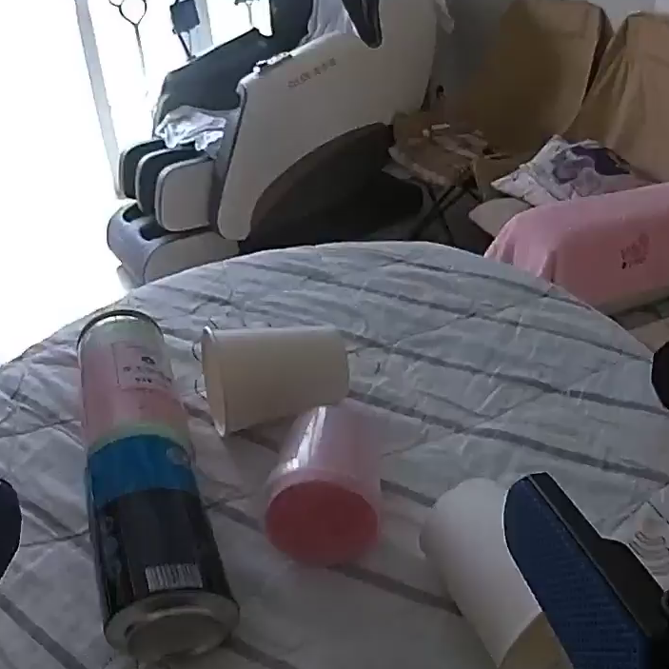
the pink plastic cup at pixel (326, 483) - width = 56 millimeters.
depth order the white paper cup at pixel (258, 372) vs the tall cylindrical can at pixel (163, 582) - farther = The white paper cup.
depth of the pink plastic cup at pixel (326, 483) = 269 millimeters.
